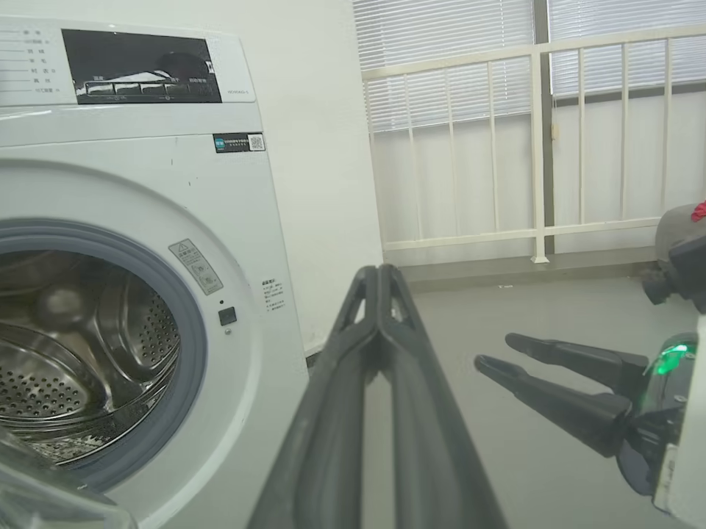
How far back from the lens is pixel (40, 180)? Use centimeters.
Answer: Roughly 38.5cm from the viewpoint.
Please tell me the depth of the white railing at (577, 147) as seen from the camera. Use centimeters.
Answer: Depth: 149.3cm.
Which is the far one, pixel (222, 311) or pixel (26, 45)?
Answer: My answer is pixel (222, 311).
